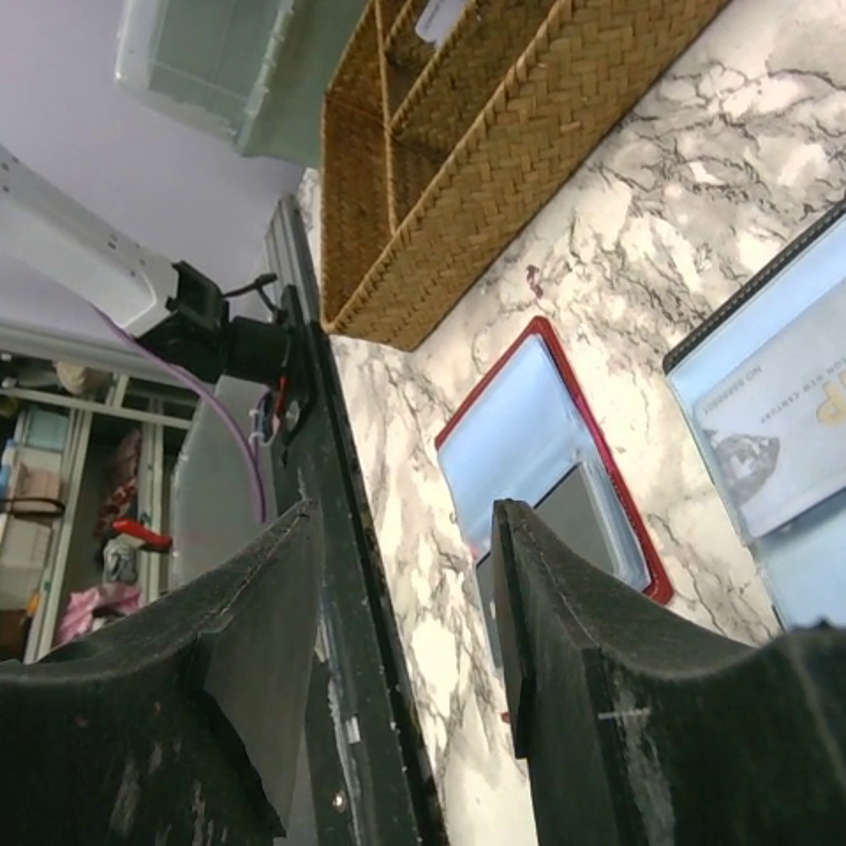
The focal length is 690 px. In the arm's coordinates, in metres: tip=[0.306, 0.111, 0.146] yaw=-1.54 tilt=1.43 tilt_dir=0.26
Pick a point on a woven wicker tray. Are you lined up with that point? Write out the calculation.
Woven wicker tray: pixel (441, 177)
Going straight down, the gripper lands at: (783, 582)
Gap right in the image ≈ -0.092 m
Gap up in the image ≈ 0.210 m
Image right, in the arm's axes = (cos(yaw), sin(yaw)) = (cos(-1.54), sin(-1.54)) = (0.031, -1.000)
Image up, in the arm's axes = (-sin(yaw), cos(yaw)) = (1.000, 0.031)
Move = gap right · image right + gap up · image up = -0.092 · (0.031, -1.000) + 0.210 · (1.000, 0.031) = (0.207, 0.099) m
New position = tip + move = (0.306, 0.111) + (0.207, 0.099) = (0.513, 0.210) m
Length of the move = √(0.207² + 0.099²) = 0.229 m
Lined up (within 0.02 m)? 0.229 ≥ 0.02, so no
